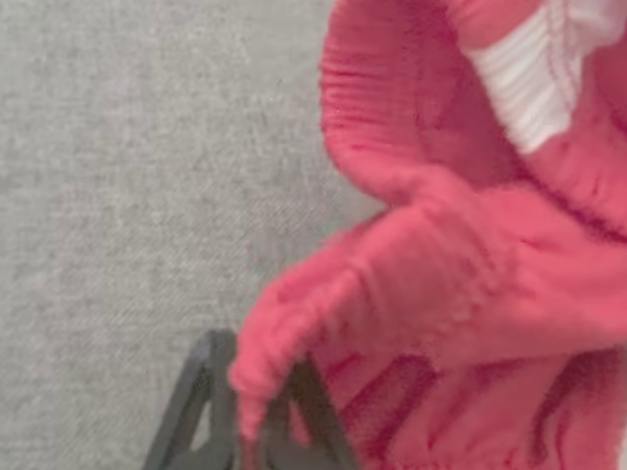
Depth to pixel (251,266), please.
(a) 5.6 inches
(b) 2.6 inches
a
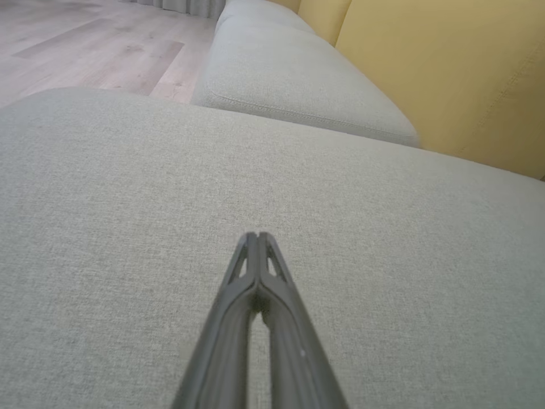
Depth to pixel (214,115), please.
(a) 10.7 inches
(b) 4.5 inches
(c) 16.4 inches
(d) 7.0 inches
c
